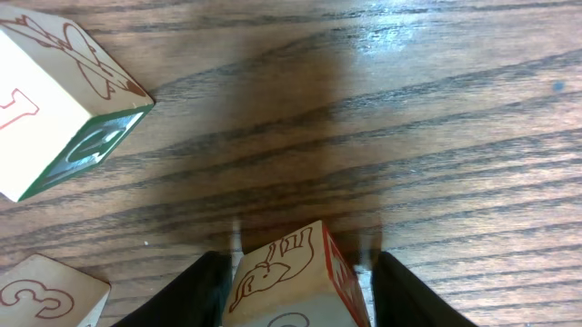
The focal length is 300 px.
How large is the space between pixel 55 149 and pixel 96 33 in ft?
0.13

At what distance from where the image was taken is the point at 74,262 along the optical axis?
105 mm

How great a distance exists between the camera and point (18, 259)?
0.11 meters

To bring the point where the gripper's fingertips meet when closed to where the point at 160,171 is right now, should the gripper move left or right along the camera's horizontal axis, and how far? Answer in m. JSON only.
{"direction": "left", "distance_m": 0.041}

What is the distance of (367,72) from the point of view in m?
0.08

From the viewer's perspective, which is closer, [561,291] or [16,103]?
[16,103]

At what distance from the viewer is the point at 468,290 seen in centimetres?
10.1

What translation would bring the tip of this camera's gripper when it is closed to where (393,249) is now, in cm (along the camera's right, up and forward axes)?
(3.5, 0.5, 0.2)

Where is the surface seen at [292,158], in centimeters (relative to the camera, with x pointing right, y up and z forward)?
(0.0, 0.2, 9.0)

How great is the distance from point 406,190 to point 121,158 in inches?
3.54

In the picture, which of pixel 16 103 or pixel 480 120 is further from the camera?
pixel 480 120

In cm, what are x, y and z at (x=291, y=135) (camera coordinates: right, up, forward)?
(0.0, 0.8, 8.8)

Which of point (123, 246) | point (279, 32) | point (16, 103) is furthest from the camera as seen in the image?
point (123, 246)

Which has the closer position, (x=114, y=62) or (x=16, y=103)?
(x=16, y=103)

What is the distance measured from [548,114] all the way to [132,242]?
0.14 meters

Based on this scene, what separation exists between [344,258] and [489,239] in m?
0.05

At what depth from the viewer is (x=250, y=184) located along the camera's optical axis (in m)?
0.09

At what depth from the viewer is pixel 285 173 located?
9.2cm

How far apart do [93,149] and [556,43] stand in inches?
4.91

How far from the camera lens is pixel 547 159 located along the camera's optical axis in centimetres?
8.6

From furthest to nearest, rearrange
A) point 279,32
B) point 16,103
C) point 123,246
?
point 123,246, point 279,32, point 16,103

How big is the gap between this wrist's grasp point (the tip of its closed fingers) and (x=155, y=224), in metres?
0.05

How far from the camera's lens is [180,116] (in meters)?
0.09

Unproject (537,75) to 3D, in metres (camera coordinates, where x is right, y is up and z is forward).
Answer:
(0.067, 0.024, 0.080)

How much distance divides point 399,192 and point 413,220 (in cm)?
1.1

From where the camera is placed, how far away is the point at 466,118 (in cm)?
8.4
